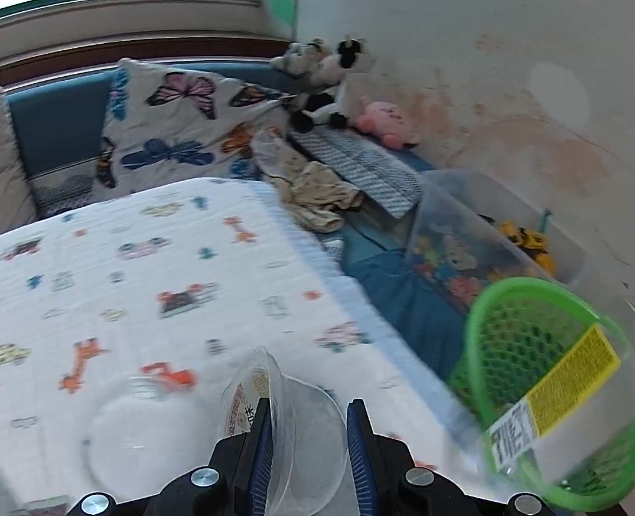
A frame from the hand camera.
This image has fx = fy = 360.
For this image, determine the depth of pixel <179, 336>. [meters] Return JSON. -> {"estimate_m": 0.268}
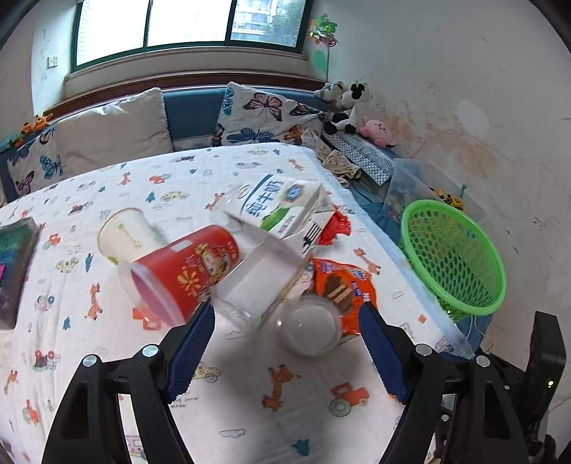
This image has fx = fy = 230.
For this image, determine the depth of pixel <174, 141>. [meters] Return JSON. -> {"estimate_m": 1.039}
